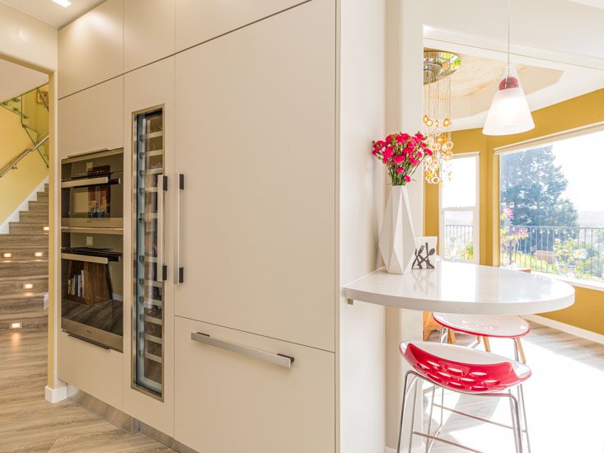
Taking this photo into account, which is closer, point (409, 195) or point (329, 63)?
point (329, 63)

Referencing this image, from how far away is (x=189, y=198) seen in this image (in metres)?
1.89

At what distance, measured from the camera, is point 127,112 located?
86.6 inches

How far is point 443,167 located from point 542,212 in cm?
152

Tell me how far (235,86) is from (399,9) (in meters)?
1.03

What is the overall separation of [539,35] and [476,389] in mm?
2327

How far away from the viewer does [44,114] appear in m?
6.23

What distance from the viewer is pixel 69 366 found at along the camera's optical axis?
8.51 ft

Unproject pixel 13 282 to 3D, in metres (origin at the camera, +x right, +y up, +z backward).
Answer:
(-3.56, -0.69, -4.50)

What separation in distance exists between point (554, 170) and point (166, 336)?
5.01 metres

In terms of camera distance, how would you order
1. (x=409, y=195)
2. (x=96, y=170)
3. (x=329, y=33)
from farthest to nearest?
(x=96, y=170) > (x=409, y=195) > (x=329, y=33)

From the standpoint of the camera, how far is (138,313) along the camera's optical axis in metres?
2.17

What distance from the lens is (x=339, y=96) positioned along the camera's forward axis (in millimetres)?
1370

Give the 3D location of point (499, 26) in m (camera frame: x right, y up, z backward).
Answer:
(1.21, 1.22, -2.25)

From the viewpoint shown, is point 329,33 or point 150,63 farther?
point 150,63

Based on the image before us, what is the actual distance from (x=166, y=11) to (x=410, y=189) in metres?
1.64

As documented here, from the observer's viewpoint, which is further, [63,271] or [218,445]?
[63,271]

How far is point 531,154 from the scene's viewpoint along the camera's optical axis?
16.5 feet

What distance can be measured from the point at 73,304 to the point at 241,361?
1.62 metres

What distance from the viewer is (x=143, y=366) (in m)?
2.18

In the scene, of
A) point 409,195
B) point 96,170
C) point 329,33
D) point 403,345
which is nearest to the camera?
point 329,33

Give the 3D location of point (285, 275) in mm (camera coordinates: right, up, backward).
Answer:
(-69, -204, -1518)

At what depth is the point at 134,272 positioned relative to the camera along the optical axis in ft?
7.14
